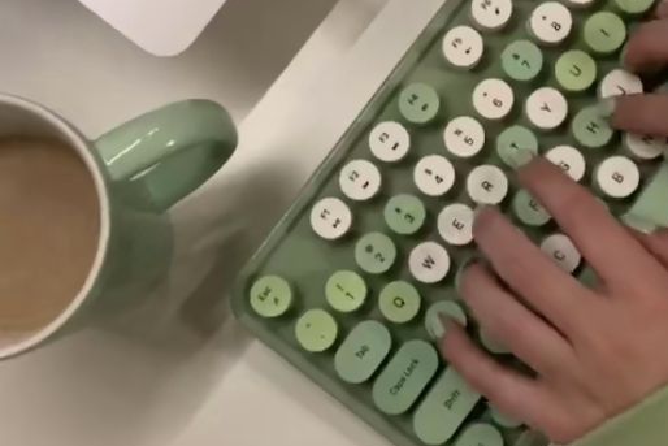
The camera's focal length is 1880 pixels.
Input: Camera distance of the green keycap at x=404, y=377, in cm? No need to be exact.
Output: Roughly 67 cm.
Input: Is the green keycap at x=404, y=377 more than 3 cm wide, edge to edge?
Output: No.
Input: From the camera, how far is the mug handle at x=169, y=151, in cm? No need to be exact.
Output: The depth is 65 cm.
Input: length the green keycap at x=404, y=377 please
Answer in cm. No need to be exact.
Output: My estimate is 3 cm.
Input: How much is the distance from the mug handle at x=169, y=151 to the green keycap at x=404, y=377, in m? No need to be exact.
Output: Looks like 0.12 m.
